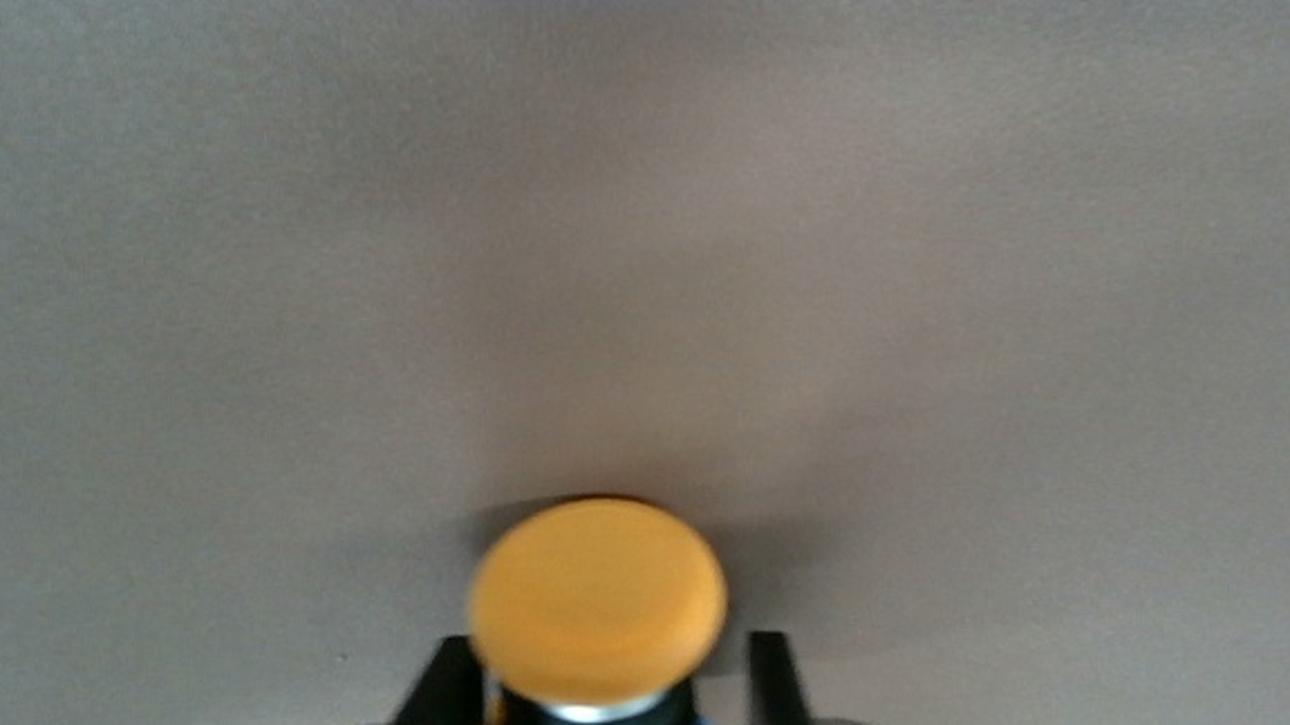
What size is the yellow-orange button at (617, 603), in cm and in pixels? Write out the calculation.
Real size ≈ 3.8 cm
Edge pixels: (471, 603), (724, 603)
Size in the image = 724 − 471 = 253 px
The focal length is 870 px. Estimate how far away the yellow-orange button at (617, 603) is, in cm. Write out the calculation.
Depth = focal length × real size ÷ size in the image = 870 × 3.8 ÷ 253 = 13.1 cm
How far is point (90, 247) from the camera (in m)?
0.123
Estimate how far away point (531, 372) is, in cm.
13.6
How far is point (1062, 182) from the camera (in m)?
0.123
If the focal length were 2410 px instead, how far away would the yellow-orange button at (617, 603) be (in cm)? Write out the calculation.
Depth = focal length × real size ÷ size in the image = 2410 × 3.8 ÷ 253 = 36.2 cm
